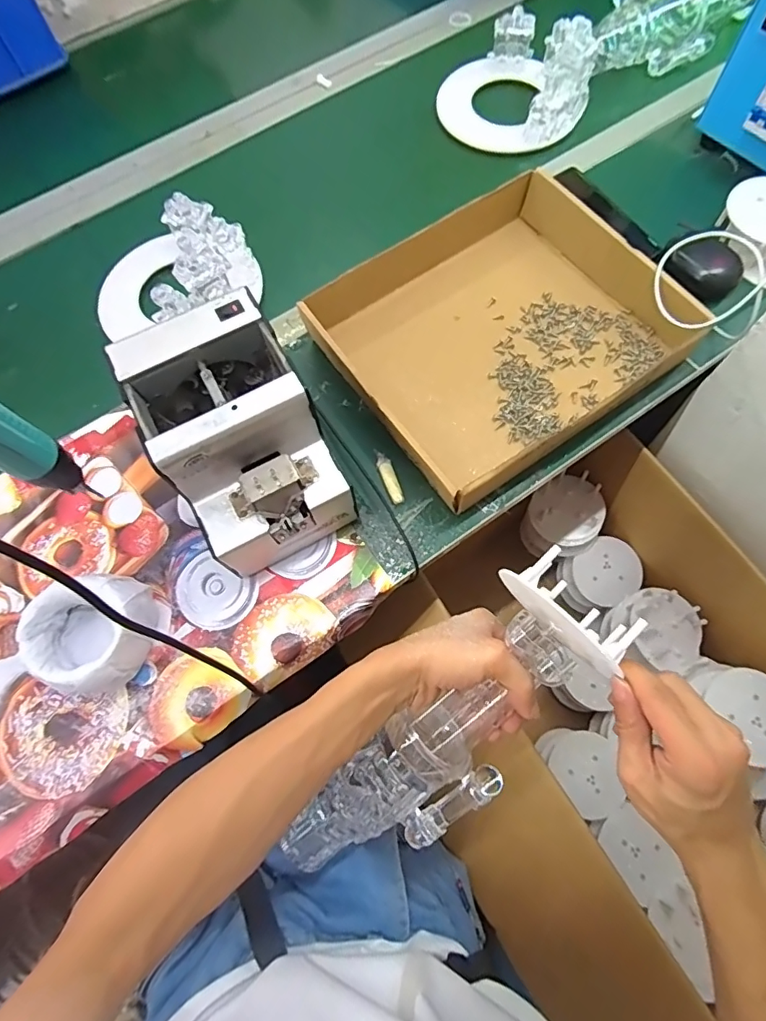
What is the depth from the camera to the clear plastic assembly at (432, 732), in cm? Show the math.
Opposite edges: (287, 863), (557, 638)
Physical size parallel to the image plane ≈ 27.6 cm
Size in pixels = √((557 - 287)² + (863 - 638)²) = 351 px
Focal length ≈ 500 px
Distance = focal length · physical size / size in pixels = 500 · 27.6 / 351 = 39.3 cm
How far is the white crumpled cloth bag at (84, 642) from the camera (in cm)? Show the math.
Opposite edges: (16, 630), (168, 629)
Physical size parallel to the image plane ≈ 13.1 cm
Size in pixels = √((168 - 16)² + (630 - 629)²) = 152 px
Distance = focal length · physical size / size in pixels = 500 · 13.1 / 152 = 43.1 cm
